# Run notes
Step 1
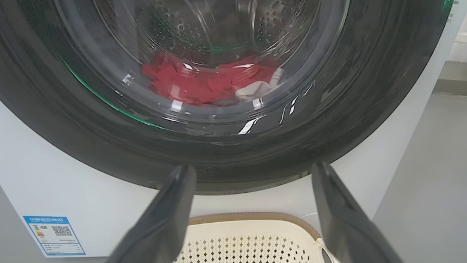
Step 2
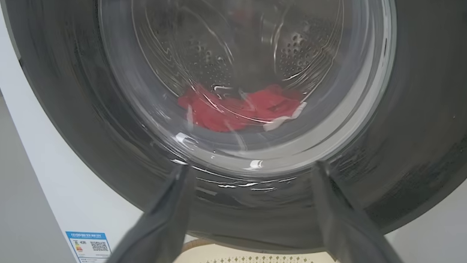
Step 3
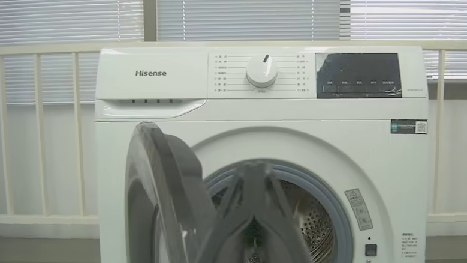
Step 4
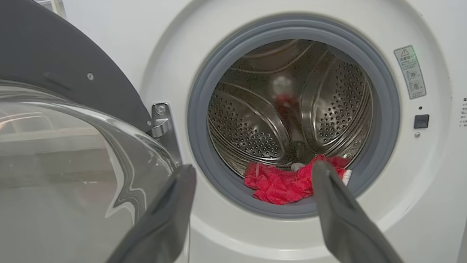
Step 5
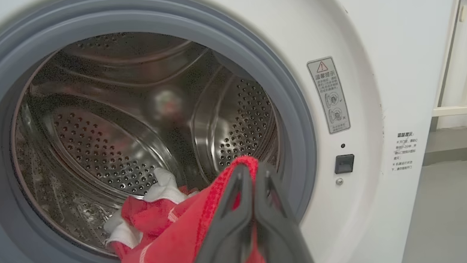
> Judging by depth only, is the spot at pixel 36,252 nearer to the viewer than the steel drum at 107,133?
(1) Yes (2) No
1
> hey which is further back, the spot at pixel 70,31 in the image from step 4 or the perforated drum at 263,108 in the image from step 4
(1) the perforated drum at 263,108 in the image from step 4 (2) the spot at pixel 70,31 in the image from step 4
1
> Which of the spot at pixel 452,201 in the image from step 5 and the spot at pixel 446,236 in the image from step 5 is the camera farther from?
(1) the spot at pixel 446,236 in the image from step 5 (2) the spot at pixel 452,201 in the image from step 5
2
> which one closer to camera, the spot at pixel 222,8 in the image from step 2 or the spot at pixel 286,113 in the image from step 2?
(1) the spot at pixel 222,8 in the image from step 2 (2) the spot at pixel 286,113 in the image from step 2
1
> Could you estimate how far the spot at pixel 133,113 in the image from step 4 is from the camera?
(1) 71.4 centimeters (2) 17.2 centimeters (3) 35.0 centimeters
3
